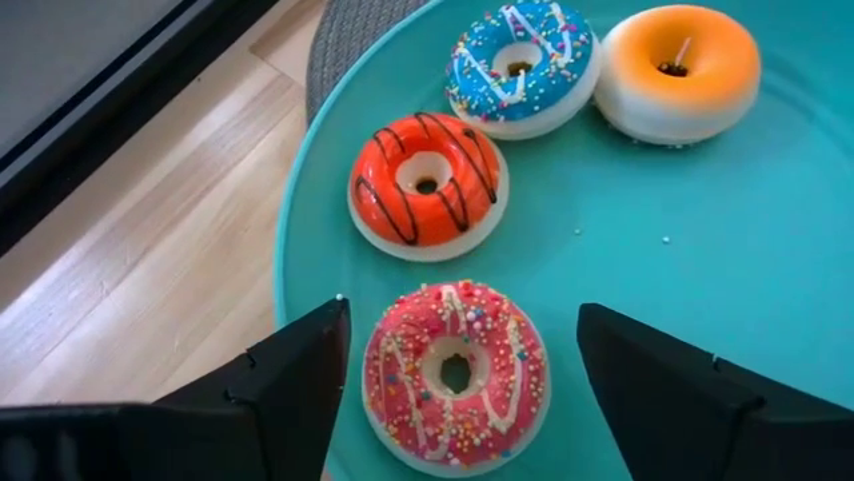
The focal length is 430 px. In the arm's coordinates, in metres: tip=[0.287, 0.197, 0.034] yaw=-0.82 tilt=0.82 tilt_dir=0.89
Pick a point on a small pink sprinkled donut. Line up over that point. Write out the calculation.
Small pink sprinkled donut: pixel (455, 377)
Where the gripper would land: (471, 321)
Offset right in the picture ~ -0.005 m
Offset up in the picture ~ -0.012 m
Picture right, in the arm's axes = (cos(yaw), sin(yaw)) = (cos(-0.82), sin(-0.82)) = (0.682, -0.731)
Picture up, in the arm's axes = (-sin(yaw), cos(yaw)) = (0.731, 0.682)
Move = offset right * picture right + offset up * picture up = -0.005 * (0.682, -0.731) + (-0.012) * (0.731, 0.682) = (-0.012, -0.005) m
Goal = tip + move = (0.287, 0.197) + (-0.012, -0.005) = (0.275, 0.192) m
Distance to move = sqrt((-0.012)**2 + (-0.005)**2) = 0.013 m
Lined up to begin with (within 0.02 m)? 0.013 < 0.02, so yes
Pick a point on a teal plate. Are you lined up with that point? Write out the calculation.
Teal plate: pixel (694, 241)
Where the gripper would land: (471, 321)
Offset right in the picture ~ 0.067 m
Offset up in the picture ~ 0.026 m
Picture right, in the arm's axes = (cos(yaw), sin(yaw)) = (cos(-0.82), sin(-0.82)) = (0.682, -0.731)
Picture up, in the arm's axes = (-sin(yaw), cos(yaw)) = (0.731, 0.682)
Move = offset right * picture right + offset up * picture up = 0.067 * (0.682, -0.731) + 0.026 * (0.731, 0.682) = (0.065, -0.031) m
Goal = tip + move = (0.287, 0.197) + (0.065, -0.031) = (0.352, 0.166) m
Distance to move = sqrt(0.065**2 + (-0.031)**2) = 0.072 m
Lined up (within 0.02 m)? 0.072 >= 0.02, so no
